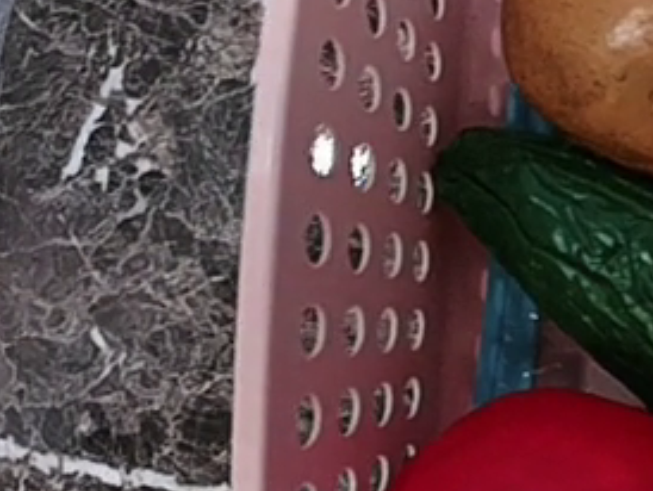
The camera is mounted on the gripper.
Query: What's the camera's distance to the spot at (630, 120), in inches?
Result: about 5.5 in
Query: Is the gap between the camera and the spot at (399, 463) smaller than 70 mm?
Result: no
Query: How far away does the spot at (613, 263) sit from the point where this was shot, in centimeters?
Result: about 14.6 cm
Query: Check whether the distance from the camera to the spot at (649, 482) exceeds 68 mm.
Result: yes
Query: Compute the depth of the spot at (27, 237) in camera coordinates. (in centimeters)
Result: about 25.5 cm
